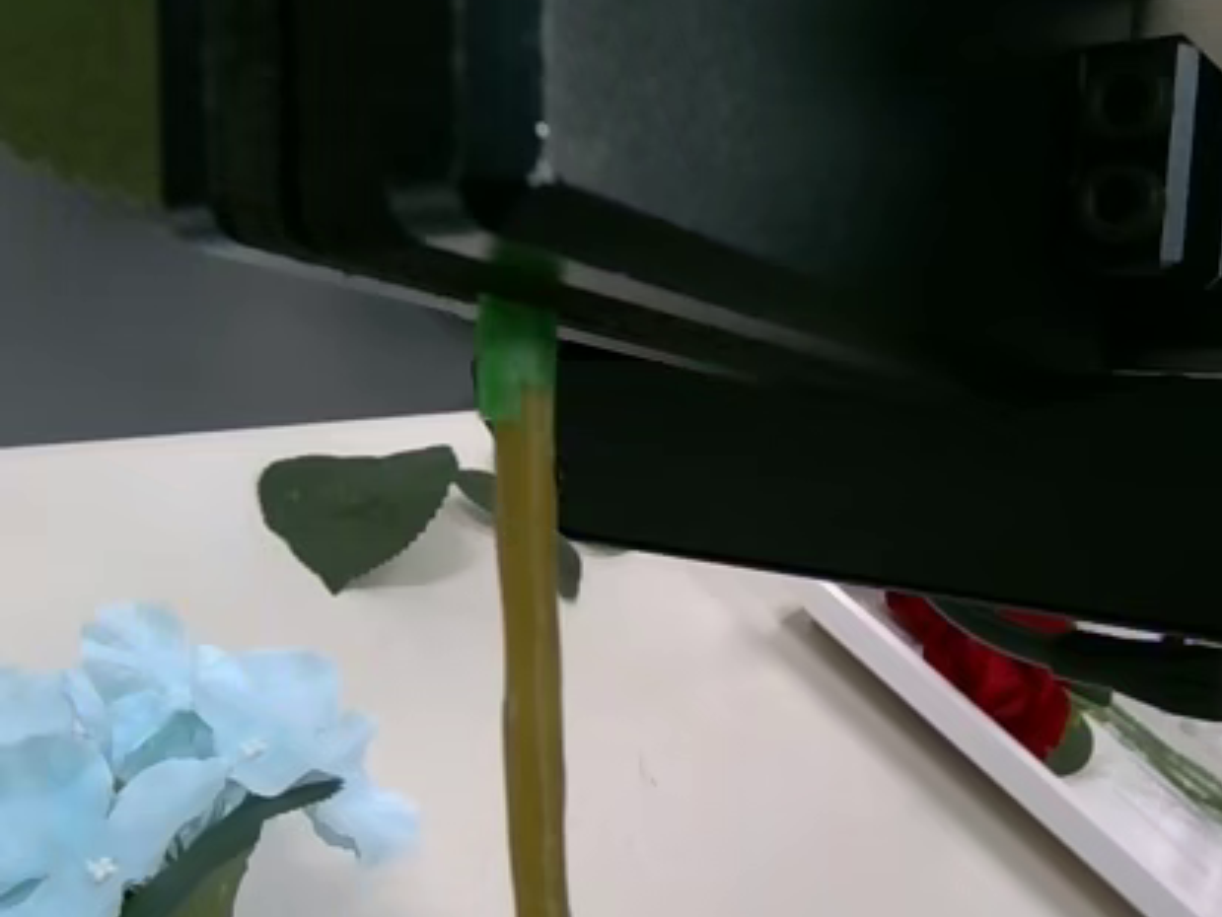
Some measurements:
To stack the serrated leaf at (338, 522) on top of the red bloom at (1037, 711), which way across the picture must the serrated leaf at (338, 522) be moved, right or left?
right
To approach the serrated leaf at (338, 522) from the side facing the red bloom at (1037, 711), do I come in from the right or left, in the camera view?
right
